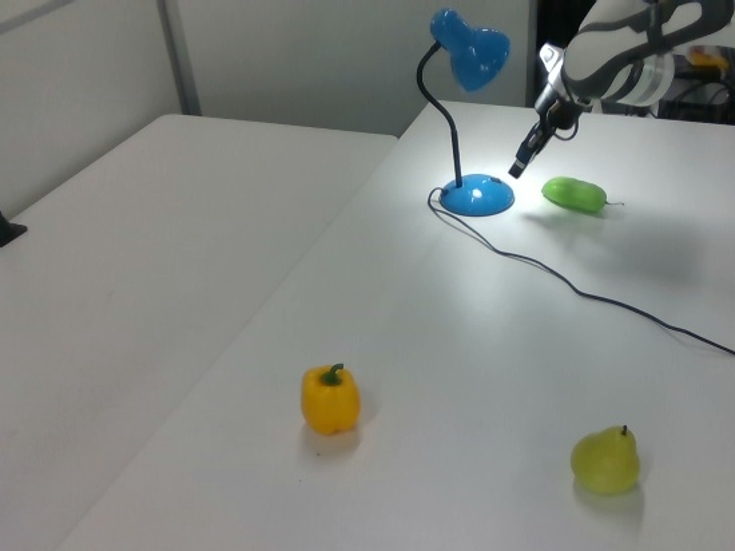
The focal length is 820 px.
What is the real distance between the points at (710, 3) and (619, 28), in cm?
12.9
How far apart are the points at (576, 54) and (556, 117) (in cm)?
18.5
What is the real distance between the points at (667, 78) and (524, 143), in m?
0.251
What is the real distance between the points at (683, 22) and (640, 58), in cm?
7.2
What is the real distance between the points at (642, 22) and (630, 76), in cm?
8.8
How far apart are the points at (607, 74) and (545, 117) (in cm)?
21.3
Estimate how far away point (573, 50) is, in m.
1.157
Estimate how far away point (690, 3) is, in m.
1.043
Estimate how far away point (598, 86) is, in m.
1.149
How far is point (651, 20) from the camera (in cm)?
107.9
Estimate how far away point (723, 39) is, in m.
1.044
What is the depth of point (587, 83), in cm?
115.4
